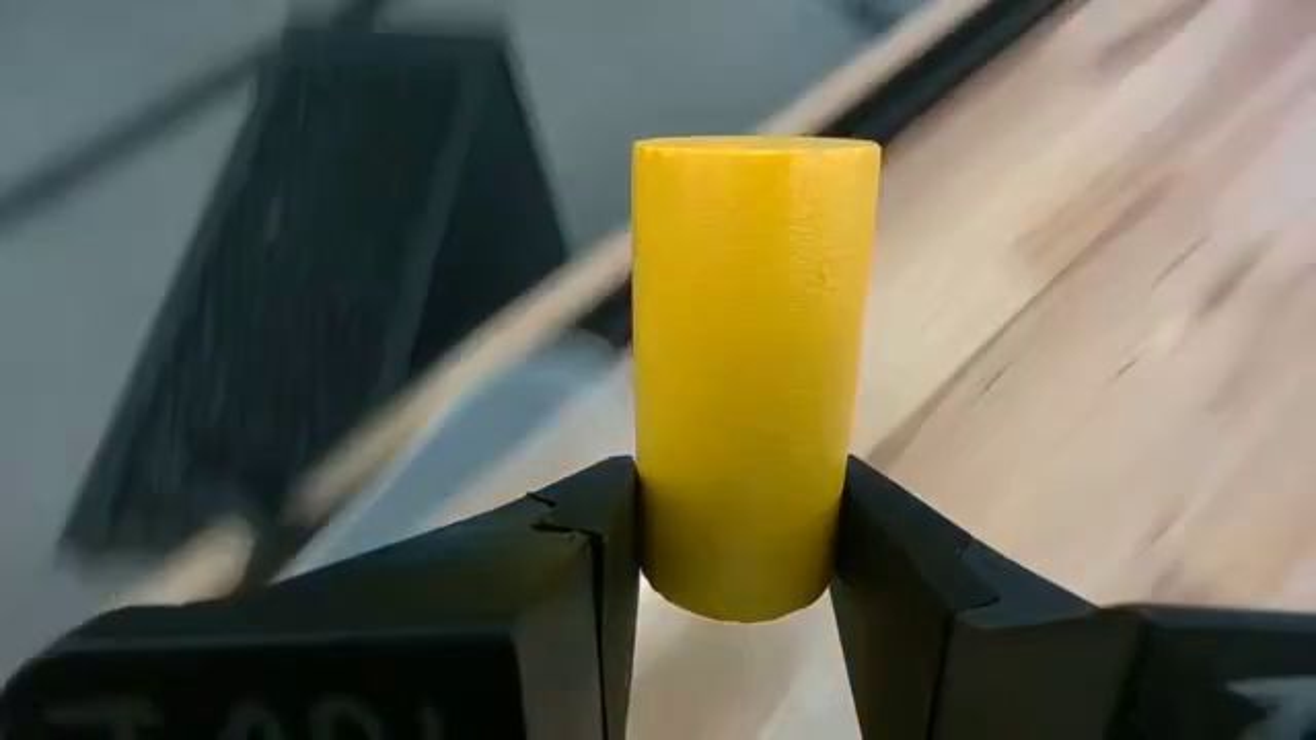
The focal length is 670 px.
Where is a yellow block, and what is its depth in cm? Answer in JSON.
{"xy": [751, 371], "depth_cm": 7.7}
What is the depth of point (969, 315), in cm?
28.4
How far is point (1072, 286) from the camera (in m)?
0.29
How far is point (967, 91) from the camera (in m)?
0.33
